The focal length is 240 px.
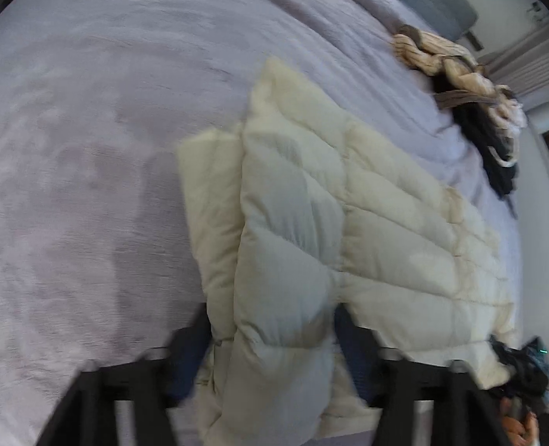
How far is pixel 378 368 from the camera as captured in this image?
0.218 ft

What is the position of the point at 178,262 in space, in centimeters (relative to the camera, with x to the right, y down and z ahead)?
(-5.9, 2.4, 13.8)

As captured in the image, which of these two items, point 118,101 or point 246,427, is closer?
point 246,427

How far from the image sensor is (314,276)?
0.113m

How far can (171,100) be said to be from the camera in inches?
6.73

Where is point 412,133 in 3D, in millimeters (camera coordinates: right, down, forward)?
(220, -148, 322)

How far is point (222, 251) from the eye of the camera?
10.9 centimetres

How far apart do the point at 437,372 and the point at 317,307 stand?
6.5 centimetres

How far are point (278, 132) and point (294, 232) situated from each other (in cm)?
5.4

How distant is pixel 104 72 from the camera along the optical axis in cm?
15.0

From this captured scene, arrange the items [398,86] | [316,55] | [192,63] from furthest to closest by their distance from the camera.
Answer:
[398,86], [316,55], [192,63]

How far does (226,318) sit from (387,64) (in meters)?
0.542

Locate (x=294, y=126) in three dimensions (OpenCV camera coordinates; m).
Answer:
(0.012, -0.057, 0.134)

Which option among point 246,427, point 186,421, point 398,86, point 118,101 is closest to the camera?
point 246,427

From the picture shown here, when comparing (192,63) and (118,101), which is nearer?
(118,101)

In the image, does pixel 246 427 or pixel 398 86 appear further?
pixel 398 86

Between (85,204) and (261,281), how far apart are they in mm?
128

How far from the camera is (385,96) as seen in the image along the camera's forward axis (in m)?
0.324

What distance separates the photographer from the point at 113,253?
122 mm

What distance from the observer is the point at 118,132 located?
14.6 centimetres

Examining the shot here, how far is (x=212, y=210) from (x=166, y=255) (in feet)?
0.157

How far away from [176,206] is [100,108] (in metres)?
0.117

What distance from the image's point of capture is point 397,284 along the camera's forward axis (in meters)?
0.147
